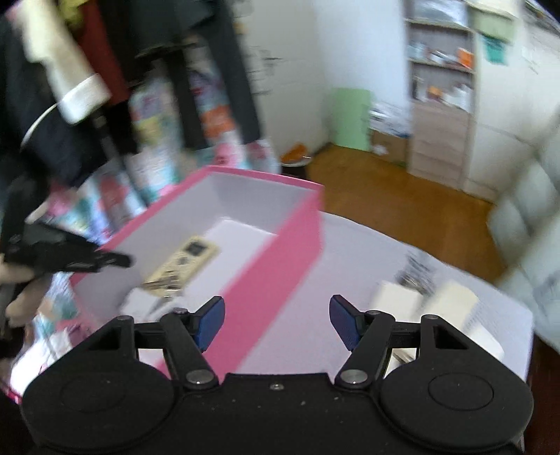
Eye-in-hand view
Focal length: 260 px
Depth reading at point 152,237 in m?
0.351
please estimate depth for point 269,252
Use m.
0.245
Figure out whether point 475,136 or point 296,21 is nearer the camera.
point 475,136
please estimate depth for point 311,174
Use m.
2.029
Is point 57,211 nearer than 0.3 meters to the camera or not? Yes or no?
No.
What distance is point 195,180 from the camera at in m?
0.391
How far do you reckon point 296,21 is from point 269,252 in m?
2.141
